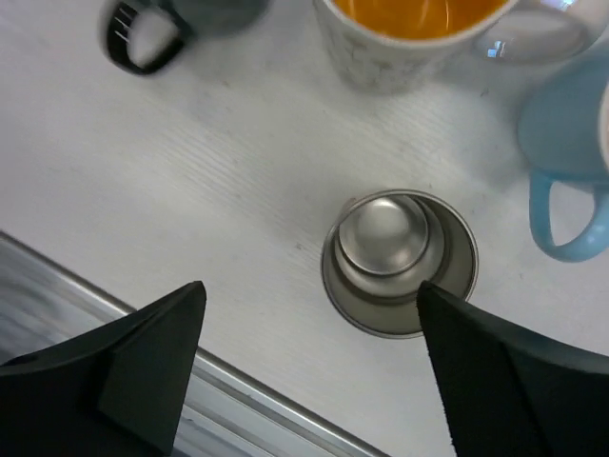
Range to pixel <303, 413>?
30.8 cm, roughly.
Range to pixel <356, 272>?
27.8 cm, roughly.
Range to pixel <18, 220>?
30.1 cm, roughly.
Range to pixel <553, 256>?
18.3 cm, roughly.
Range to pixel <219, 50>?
25.8 cm, roughly.
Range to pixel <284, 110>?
26.2 cm, roughly.
